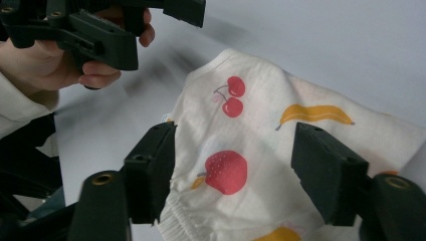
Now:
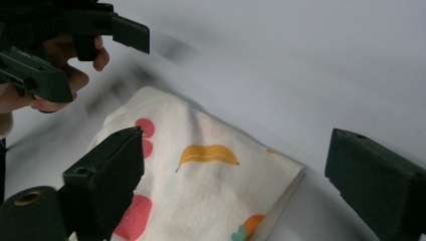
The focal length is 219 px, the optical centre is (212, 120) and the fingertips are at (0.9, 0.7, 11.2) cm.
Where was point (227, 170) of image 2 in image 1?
[340, 129]
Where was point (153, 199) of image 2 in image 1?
[246, 156]
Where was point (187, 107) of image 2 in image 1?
[281, 70]
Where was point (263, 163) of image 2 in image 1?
[386, 123]
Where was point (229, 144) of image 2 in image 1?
[340, 104]
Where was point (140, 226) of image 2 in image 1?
[236, 181]
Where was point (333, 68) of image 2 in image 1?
out of view
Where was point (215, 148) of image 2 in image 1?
[321, 108]
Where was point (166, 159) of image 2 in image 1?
[261, 118]
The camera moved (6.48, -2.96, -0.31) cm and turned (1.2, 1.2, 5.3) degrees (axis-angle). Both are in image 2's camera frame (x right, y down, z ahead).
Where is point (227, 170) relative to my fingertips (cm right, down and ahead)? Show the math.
Match in image 1: (340, 129)
Lens distortion: small
Corrected for the turn = (340, 129) rotated by (-1.2, -1.2, -5.3) degrees = (334, 122)
Parallax in x = 334 - 227 = 107 px
Pixels from centre = 334 - 212 = 122 px
Depth = (focal length * move right - pixels from centre * move ahead) / parallax = (219 * 6.48 - 122 * (-0.31)) / 107 = (1419.12 - (-37.82)) / 107 = 1456.94 / 107 = 13.6 cm
Right of the camera = (x - centre x) * depth / focal length = (227 - 212) * 13.6 / 219 = 0.9 cm
Down from the camera = (y - centre y) * depth / focal length = (170 - 120) * 13.6 / 219 = 3.1 cm
Offset = (right, down, depth) - fingertips = (0.9, 3.1, 13.6) - (0.9, 0.7, 11.2) = (0.0, 2.4, 2.4) cm
Between the fingers? no
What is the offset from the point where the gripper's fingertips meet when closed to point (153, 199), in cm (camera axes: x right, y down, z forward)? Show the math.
Match in image 1: (246, 156)
Lens distortion: small
Corrected for the turn = (246, 156) rotated by (-1.2, -1.2, -5.3) degrees = (245, 158)
Parallax in x = 245 - 153 = 92 px
Pixels from centre = 245 - 212 = 33 px
Depth = (focal length * move right - pixels from centre * move ahead) / parallax = (219 * 6.48 - 33 * (-0.31)) / 92 = (1419.12 - (-10.23)) / 92 = 1429.35 / 92 = 15.5 cm
Right of the camera = (x - centre x) * depth / focal length = (153 - 212) * 15.5 / 219 = -4.2 cm
Down from the camera = (y - centre y) * depth / focal length = (199 - 120) * 15.5 / 219 = 5.6 cm
Offset = (right, down, depth) - fingertips = (-4.2, 5.6, 15.5) - (0.9, 0.7, 11.2) = (-5.1, 4.9, 4.3) cm
Between the fingers? no
